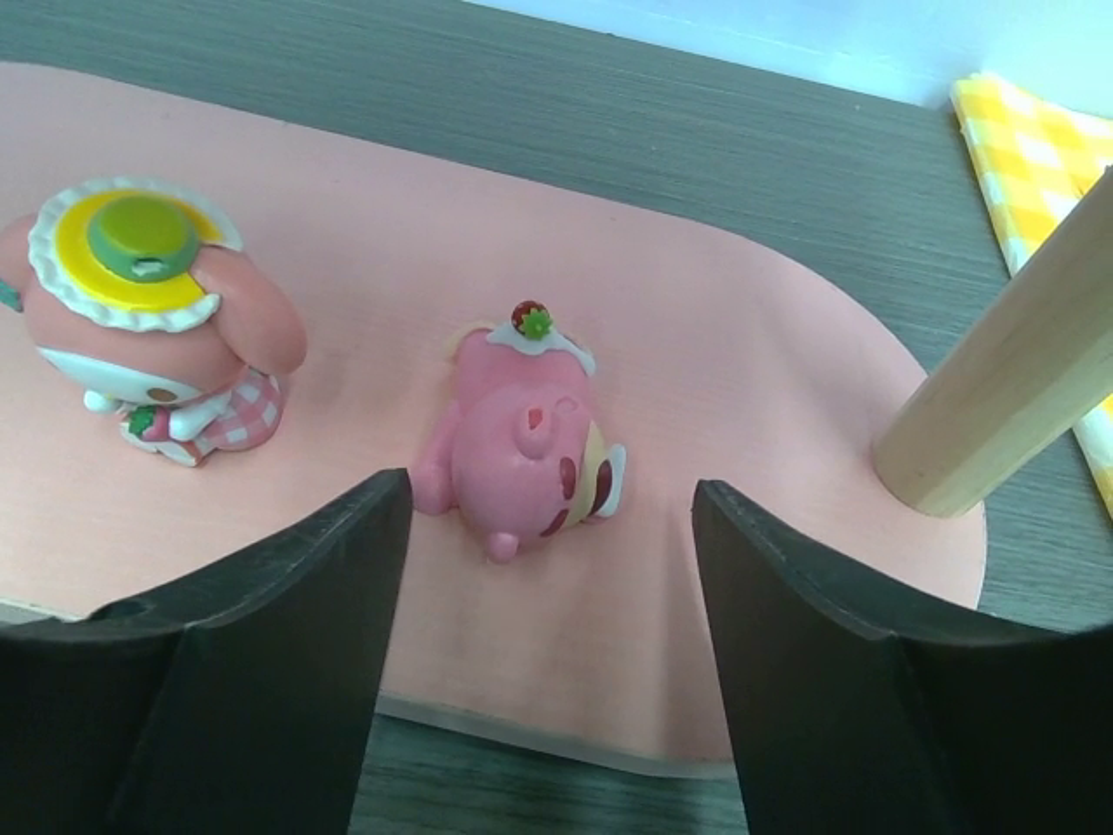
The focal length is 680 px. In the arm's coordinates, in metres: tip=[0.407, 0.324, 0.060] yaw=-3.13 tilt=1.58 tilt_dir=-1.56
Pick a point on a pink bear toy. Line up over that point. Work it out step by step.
Pink bear toy: pixel (531, 435)
Where the gripper would land: (546, 499)
Offset right in the picture ~ -0.005 m
Offset up in the picture ~ 0.001 m
Picture right, in the arm's axes = (cos(yaw), sin(yaw)) = (cos(-3.13), sin(-3.13)) = (-1.000, -0.012)
Picture up, in the arm's axes = (-sin(yaw), cos(yaw)) = (0.012, -1.000)
Move = offset right * picture right + offset up * picture up = -0.005 * (-1.000, -0.012) + 0.001 * (0.012, -1.000) = (0.005, -0.001) m
New position = tip + move = (0.407, 0.324) + (0.005, -0.001) = (0.412, 0.323) m
Distance to move = sqrt(0.005**2 + (-0.001)**2) = 0.005 m
Lined up already (within 0.02 m)? 0.005 < 0.02, so yes
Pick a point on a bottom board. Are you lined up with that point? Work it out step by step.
Bottom board: pixel (729, 348)
Where the gripper would land: (546, 499)
Offset right in the picture ~ 0.056 m
Offset up in the picture ~ 0.066 m
Picture right, in the arm's axes = (cos(yaw), sin(yaw)) = (cos(-3.13), sin(-3.13)) = (-1.000, -0.012)
Picture up, in the arm's axes = (-sin(yaw), cos(yaw)) = (0.012, -1.000)
Move = offset right * picture right + offset up * picture up = 0.056 * (-1.000, -0.012) + 0.066 * (0.012, -1.000) = (-0.055, -0.067) m
New position = tip + move = (0.407, 0.324) + (-0.055, -0.067) = (0.352, 0.257) m
Distance to move = sqrt((-0.055)**2 + (-0.067)**2) = 0.087 m
Lined up (within 0.02 m)? 0.087 >= 0.02, so no
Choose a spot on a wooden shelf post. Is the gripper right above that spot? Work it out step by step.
Wooden shelf post: pixel (1019, 374)
Where the gripper would land: (546, 499)
Offset right in the picture ~ 0.097 m
Offset up in the picture ~ 0.017 m
Picture right, in the arm's axes = (cos(yaw), sin(yaw)) = (cos(-3.13), sin(-3.13)) = (-1.000, -0.012)
Picture up, in the arm's axes = (-sin(yaw), cos(yaw)) = (0.012, -1.000)
Move = offset right * picture right + offset up * picture up = 0.097 * (-1.000, -0.012) + 0.017 * (0.012, -1.000) = (-0.097, -0.018) m
New position = tip + move = (0.407, 0.324) + (-0.097, -0.018) = (0.310, 0.306) m
Distance to move = sqrt((-0.097)**2 + (-0.018)**2) = 0.099 m
Lined up (within 0.02 m)? 0.099 >= 0.02, so no
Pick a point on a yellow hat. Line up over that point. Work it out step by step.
Yellow hat: pixel (146, 313)
Where the gripper would land: (546, 499)
Offset right in the picture ~ -0.073 m
Offset up in the picture ~ 0.005 m
Picture right, in the arm's axes = (cos(yaw), sin(yaw)) = (cos(-3.13), sin(-3.13)) = (-1.000, -0.012)
Picture up, in the arm's axes = (-sin(yaw), cos(yaw)) = (0.012, -1.000)
Move = offset right * picture right + offset up * picture up = -0.073 * (-1.000, -0.012) + 0.005 * (0.012, -1.000) = (0.073, -0.004) m
New position = tip + move = (0.407, 0.324) + (0.073, -0.004) = (0.480, 0.320) m
Distance to move = sqrt(0.073**2 + (-0.004)**2) = 0.073 m
Lined up already (within 0.02 m)? 0.073 >= 0.02, so no
